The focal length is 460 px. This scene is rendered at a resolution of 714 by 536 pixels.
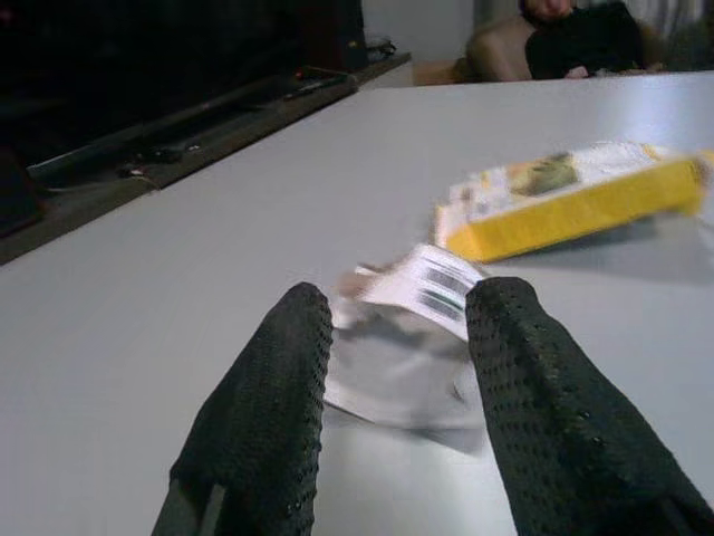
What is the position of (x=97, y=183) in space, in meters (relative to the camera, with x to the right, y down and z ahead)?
(-0.587, -0.193, 1.021)

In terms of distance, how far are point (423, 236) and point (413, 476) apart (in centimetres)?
23.0

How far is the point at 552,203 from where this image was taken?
1.061 feet

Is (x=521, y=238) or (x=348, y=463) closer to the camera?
(x=348, y=463)

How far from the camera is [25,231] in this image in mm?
867

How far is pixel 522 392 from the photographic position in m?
0.070

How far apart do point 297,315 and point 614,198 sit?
295 millimetres

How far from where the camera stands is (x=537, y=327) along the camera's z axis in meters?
0.075

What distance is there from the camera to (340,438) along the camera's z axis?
0.237 meters

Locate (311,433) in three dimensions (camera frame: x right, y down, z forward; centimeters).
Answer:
(-0.7, 2.6, 7.3)

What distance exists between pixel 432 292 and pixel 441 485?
9.1cm

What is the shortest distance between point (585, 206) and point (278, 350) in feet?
0.984

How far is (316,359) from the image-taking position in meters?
0.084

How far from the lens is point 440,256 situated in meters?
0.255

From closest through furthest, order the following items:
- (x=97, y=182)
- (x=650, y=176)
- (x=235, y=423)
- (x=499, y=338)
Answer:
(x=235, y=423)
(x=499, y=338)
(x=650, y=176)
(x=97, y=182)

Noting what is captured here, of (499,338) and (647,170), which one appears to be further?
(647,170)

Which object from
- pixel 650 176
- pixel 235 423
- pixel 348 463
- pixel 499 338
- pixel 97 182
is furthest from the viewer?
pixel 97 182

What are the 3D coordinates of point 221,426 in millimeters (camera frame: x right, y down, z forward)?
(-18, 21, 61)

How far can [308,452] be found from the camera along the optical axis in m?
0.070

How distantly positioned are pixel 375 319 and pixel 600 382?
0.189m

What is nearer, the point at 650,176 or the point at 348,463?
the point at 348,463

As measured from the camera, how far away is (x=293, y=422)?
66 mm

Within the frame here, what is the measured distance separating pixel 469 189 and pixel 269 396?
380mm
